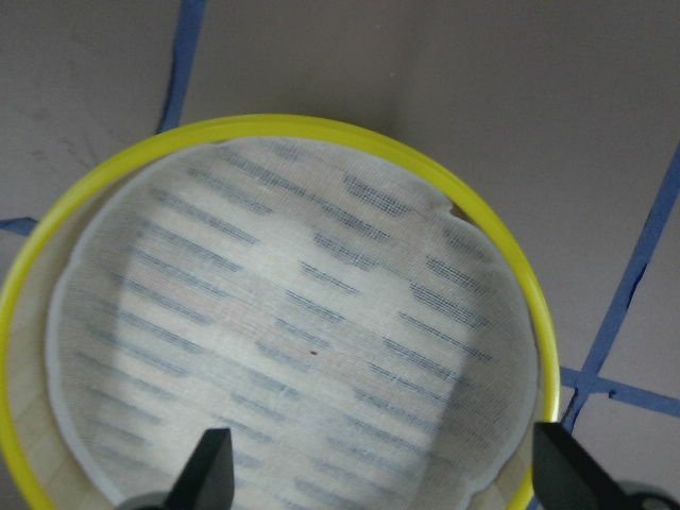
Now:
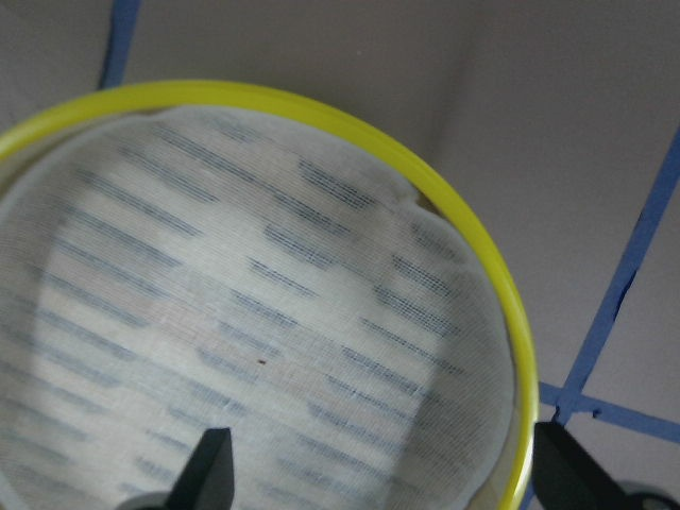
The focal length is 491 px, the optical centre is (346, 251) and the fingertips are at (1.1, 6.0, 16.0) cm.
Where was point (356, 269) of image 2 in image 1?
[395, 269]
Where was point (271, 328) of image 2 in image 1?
[321, 323]
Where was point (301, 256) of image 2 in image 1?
[346, 259]
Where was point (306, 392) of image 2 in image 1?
[352, 379]
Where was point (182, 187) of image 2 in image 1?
[242, 202]
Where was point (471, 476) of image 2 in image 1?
[500, 450]
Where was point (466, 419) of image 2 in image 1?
[494, 400]
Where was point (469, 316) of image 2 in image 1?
[496, 308]
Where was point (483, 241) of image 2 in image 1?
[509, 243]
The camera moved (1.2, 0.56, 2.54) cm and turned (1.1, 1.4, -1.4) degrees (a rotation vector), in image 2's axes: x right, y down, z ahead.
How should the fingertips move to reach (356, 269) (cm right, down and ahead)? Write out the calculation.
Match in image 1: (395, 269)
Lens distortion: small
Without the rotation = (395, 269) rotated by (-1.1, -1.4, 1.4) degrees = (382, 279)
Shift in x = 382 - 356 = 26 px
Pixels from centre = 382 - 346 = 36 px
Depth = (focal length × move right - pixels from centre × move ahead) / shift = (491 × 1.2 - 36 × 2.54) / 26 = (589.2 - 91.44) / 26 = 497.76 / 26 = 19.1 cm
Right of the camera = (x - centre x) × depth / focal length = (356 - 346) × 19.1 / 491 = 0.4 cm
Down from the camera = (y - centre y) × depth / focal length = (269 - 251) × 19.1 / 491 = 0.7 cm
Offset = (right, down, depth) - fingertips = (0.4, 0.7, 19.1) - (1.1, 6.0, 16.0) = (-0.7, -5.3, 3.1) cm
Would closing now pinch that exact spot? no
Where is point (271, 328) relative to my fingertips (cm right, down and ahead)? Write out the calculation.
Match in image 1: (321, 323)
Lens distortion: small
Without the rotation = (321, 323) rotated by (-1.1, -1.4, 1.4) degrees = (307, 332)
Shift in x = 307 - 271 = 36 px
Pixels from centre = 307 - 346 = -39 px
Depth = (focal length × move right - pixels from centre × move ahead) / shift = (491 × 1.2 - (-39) × 2.54) / 36 = (589.2 - (-99.06)) / 36 = 688.26 / 36 = 19.1 cm
Right of the camera = (x - centre x) × depth / focal length = (271 - 346) × 19.1 / 491 = -2.9 cm
Down from the camera = (y - centre y) × depth / focal length = (328 - 251) × 19.1 / 491 = 3.0 cm
Offset = (right, down, depth) - fingertips = (-2.9, 3.0, 19.1) - (1.1, 6.0, 16.0) = (-4.0, -3.0, 3.1) cm
Would closing now pinch that exact spot? no
